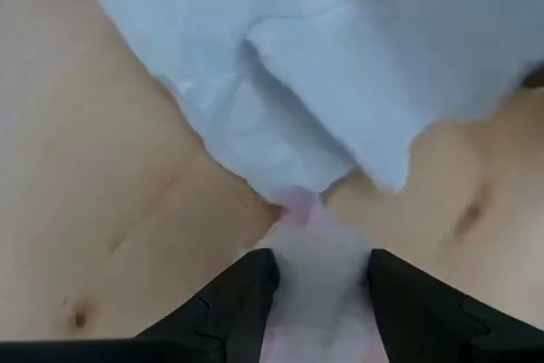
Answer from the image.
does the gripper's pointing line pass within 0.022 meters of the white tissue at (375,88) -> nope
How far is the white tissue at (375,88) beyond where the jaws currently end, along the gripper axis in metres? -> 0.025 meters or so.
tool tip to the pale pink scrap at (311,266), distance please
Give it in metres. -> Approximately 0.003 meters.
